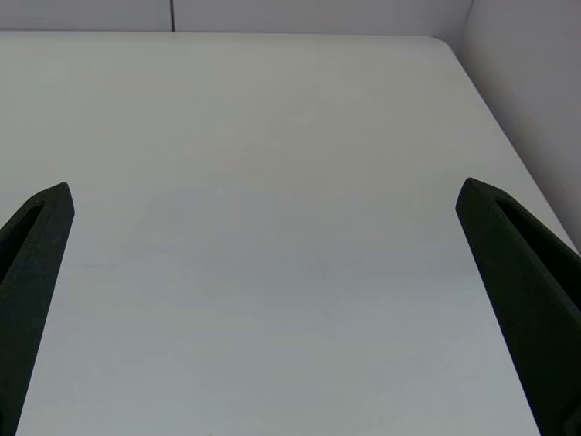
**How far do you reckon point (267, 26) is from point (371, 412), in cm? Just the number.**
53.1

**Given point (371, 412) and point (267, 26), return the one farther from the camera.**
point (267, 26)

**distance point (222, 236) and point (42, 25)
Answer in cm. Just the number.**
45.9

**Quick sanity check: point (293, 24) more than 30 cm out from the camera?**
yes

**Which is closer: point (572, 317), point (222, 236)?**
point (572, 317)

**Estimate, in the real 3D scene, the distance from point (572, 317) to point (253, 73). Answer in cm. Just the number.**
55.9

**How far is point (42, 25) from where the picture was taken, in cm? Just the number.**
63.7

